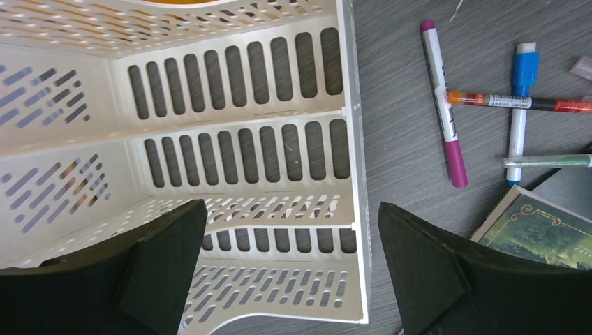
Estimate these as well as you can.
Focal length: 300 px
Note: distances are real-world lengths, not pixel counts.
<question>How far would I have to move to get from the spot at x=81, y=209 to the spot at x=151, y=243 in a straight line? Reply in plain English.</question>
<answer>My estimate is 0.245 m.</answer>
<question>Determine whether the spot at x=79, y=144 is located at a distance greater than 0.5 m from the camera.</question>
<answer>no</answer>
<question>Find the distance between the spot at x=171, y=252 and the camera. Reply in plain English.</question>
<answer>Estimated at 0.107 m.</answer>
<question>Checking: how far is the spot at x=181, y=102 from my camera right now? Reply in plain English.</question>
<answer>Maybe 0.320 m.</answer>
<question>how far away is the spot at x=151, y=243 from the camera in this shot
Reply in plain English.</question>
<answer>Estimated at 0.093 m.</answer>
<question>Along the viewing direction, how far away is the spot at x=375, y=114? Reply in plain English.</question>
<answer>0.276 m or so.</answer>
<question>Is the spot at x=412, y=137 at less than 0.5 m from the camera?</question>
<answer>yes</answer>
